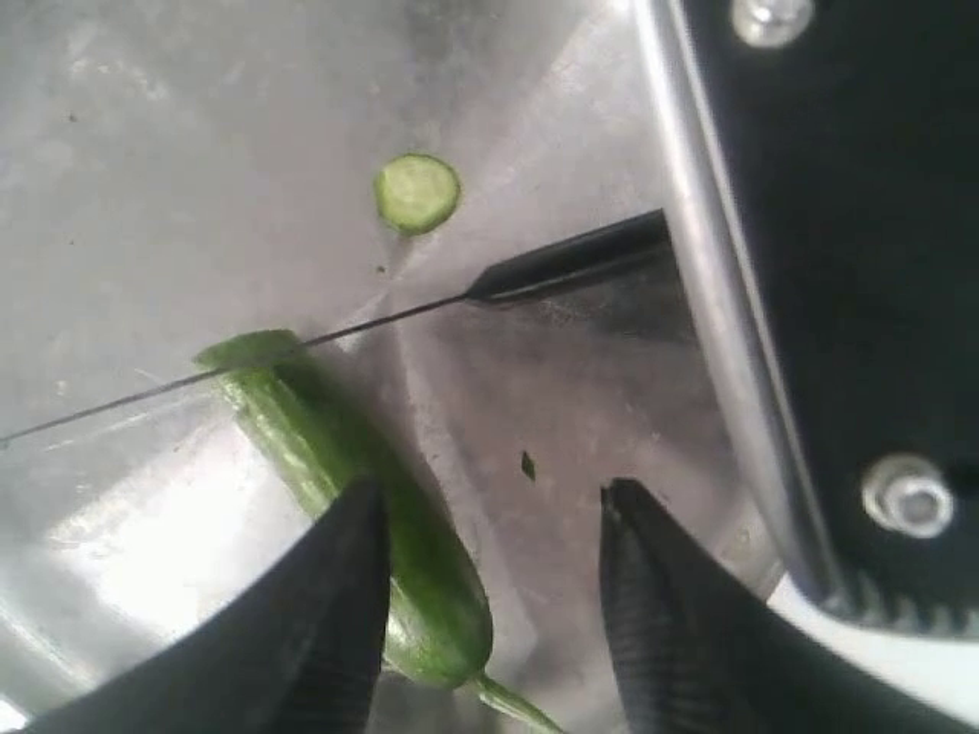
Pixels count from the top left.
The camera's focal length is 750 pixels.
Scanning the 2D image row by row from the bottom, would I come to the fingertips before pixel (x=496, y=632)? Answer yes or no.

No.

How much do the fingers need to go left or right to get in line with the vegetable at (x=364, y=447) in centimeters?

3.2 cm to the left.

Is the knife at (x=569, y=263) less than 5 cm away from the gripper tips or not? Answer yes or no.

No.

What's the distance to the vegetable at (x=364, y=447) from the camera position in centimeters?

18.5 cm.

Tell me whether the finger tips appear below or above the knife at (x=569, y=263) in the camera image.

Below.

